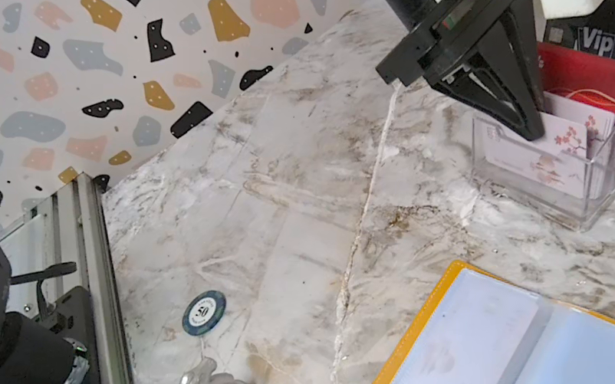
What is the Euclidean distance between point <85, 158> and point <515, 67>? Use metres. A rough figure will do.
around 0.58m

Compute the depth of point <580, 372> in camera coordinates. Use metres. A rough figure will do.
around 0.25m

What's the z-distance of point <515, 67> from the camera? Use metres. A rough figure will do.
around 0.30m

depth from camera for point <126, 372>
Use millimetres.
around 450mm

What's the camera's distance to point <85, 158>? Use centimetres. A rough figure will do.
around 73cm

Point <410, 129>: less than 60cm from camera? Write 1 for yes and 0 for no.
1

